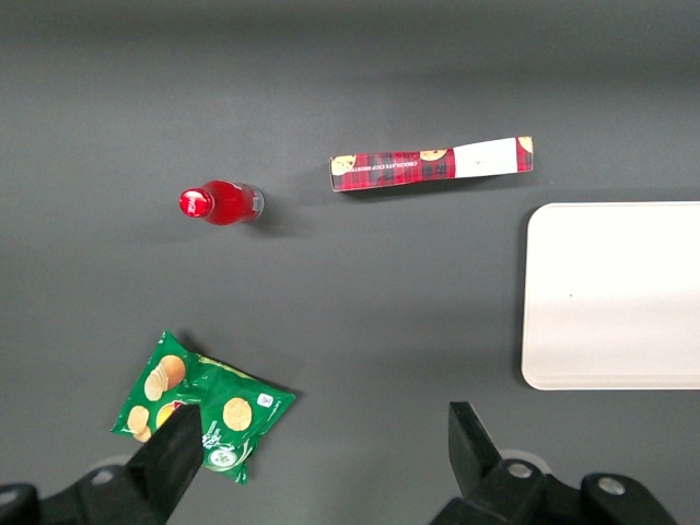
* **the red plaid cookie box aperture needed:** 0.03 m
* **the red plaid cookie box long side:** 0.23 m
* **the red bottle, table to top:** 0.18 m
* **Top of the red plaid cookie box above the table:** 0.09 m
